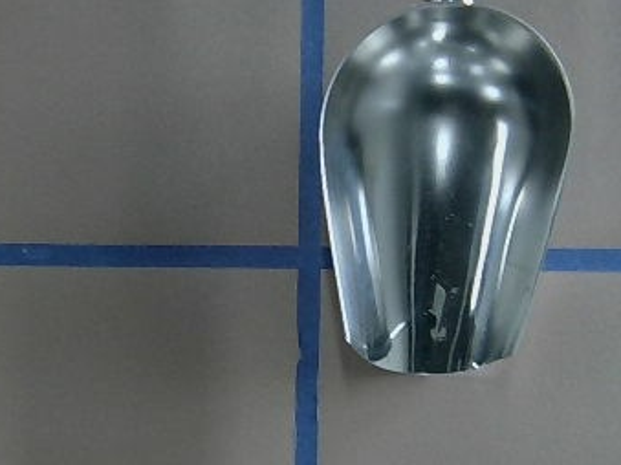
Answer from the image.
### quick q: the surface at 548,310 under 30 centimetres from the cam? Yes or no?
no

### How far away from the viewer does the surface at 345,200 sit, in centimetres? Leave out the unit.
34.6

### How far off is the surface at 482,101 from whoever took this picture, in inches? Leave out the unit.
13.3

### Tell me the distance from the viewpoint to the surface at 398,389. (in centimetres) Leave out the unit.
36.5

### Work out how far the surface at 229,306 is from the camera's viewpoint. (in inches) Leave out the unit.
14.5

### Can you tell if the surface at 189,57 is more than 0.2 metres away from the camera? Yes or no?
yes

